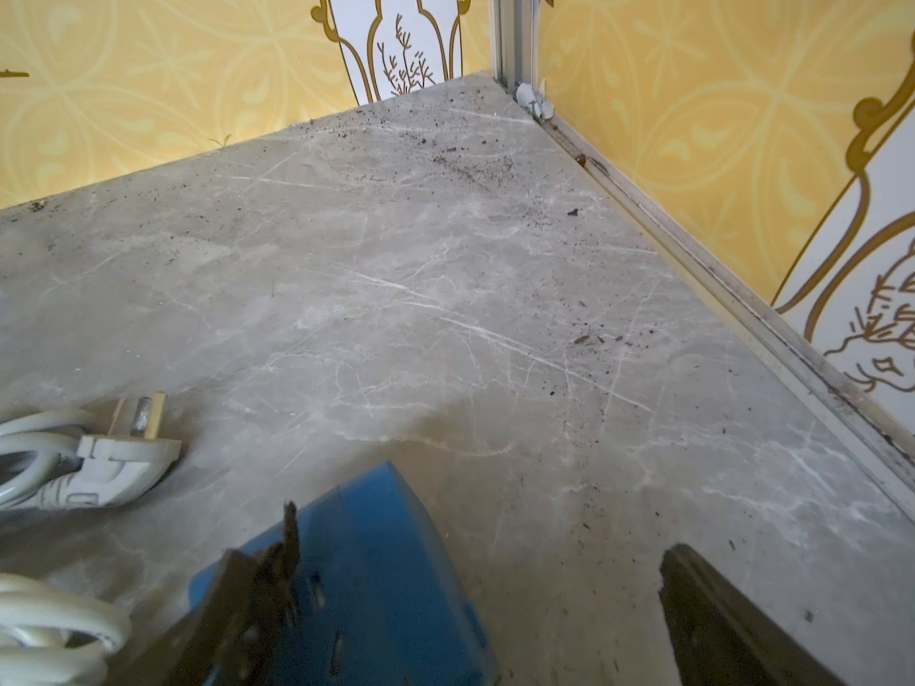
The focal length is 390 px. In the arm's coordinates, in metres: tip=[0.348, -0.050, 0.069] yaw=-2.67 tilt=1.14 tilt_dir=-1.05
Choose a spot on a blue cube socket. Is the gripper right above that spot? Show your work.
Blue cube socket: pixel (388, 627)
Spot straight below the gripper: (487, 602)
Gap right in the image ≈ -0.020 m
Gap up in the image ≈ -0.012 m
Image right, in the arm's axes = (cos(yaw), sin(yaw)) = (cos(-2.67), sin(-2.67)) = (-0.891, -0.454)
Image up, in the arm's axes = (-sin(yaw), cos(yaw)) = (0.454, -0.891)
Move = gap right × image right + gap up × image up = -0.020 × (-0.891, -0.454) + (-0.012) × (0.454, -0.891) = (0.012, 0.020) m
New position = tip + move = (0.348, -0.050) + (0.012, 0.020) = (0.360, -0.030) m
Length of the move = √(0.012² + 0.020²) = 0.023 m
Lined up (within 0.02 m)? 0.023 ≥ 0.02, so no
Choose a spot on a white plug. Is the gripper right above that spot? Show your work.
White plug: pixel (124, 463)
Spot straight below the gripper: (487, 602)
Gap right in the image ≈ -0.154 m
Gap up in the image ≈ 0.045 m
Image right, in the arm's axes = (cos(yaw), sin(yaw)) = (cos(-2.67), sin(-2.67)) = (-0.891, -0.454)
Image up, in the arm's axes = (-sin(yaw), cos(yaw)) = (0.454, -0.891)
Move = gap right × image right + gap up × image up = -0.154 × (-0.891, -0.454) + 0.045 × (0.454, -0.891) = (0.158, 0.030) m
New position = tip + move = (0.348, -0.050) + (0.158, 0.030) = (0.506, -0.020) m
Length of the move = √(0.158² + 0.030²) = 0.161 m
Lined up (within 0.02 m)? 0.161 ≥ 0.02, so no
